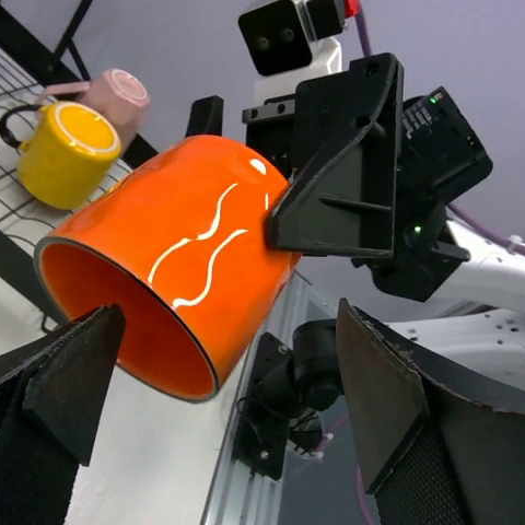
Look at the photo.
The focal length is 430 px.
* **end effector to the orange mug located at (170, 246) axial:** 1.6 cm
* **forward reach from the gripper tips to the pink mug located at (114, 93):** 38.5 cm
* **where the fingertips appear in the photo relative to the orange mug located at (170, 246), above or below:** Below
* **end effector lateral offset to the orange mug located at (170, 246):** 1.6 cm left
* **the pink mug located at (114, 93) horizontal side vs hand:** Left
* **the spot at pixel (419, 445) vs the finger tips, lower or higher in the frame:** Lower
